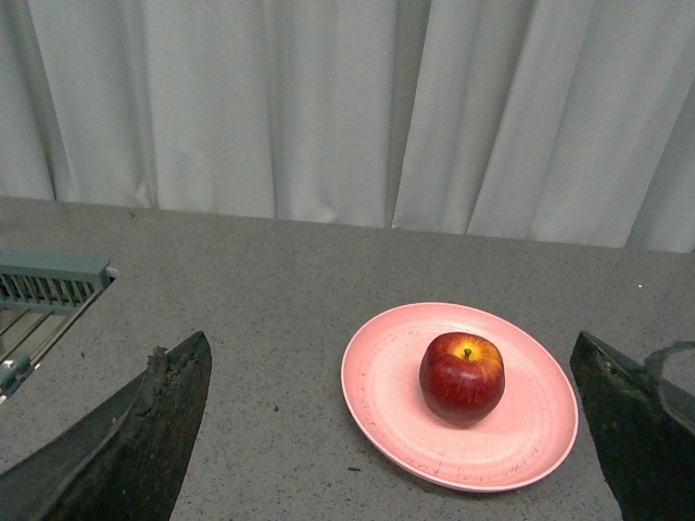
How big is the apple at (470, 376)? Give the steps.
Physical size ≈ 7.4 cm
Edges: (420, 366), (504, 383)
Size in pixels = √((504 − 420)² + (383 − 366)²) = 86 px
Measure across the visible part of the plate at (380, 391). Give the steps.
Physical size ≈ 22.3 cm
Edges: (346, 352), (574, 443)
Size in pixels = √((574 − 346)² + (443 − 352)²) = 245 px
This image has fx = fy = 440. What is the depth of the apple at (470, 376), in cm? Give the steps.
Distance from the camera = focal length × physical size ÷ size in pixels = 440 × 7.4 ÷ 86 = 37.9 cm
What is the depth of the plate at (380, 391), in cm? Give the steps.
Distance from the camera = focal length × physical size ÷ size in pixels = 440 × 22.3 ÷ 245 = 40.0 cm
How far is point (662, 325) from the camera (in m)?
0.57
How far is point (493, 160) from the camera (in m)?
0.65
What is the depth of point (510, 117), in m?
0.61
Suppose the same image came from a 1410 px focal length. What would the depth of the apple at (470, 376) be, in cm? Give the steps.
Distance from the camera = focal length × physical size ÷ size in pixels = 1410 × 7.4 ÷ 86 = 121.3 cm
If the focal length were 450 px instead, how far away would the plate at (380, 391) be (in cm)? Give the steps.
Distance from the camera = focal length × physical size ÷ size in pixels = 450 × 22.3 ÷ 245 = 41.0 cm
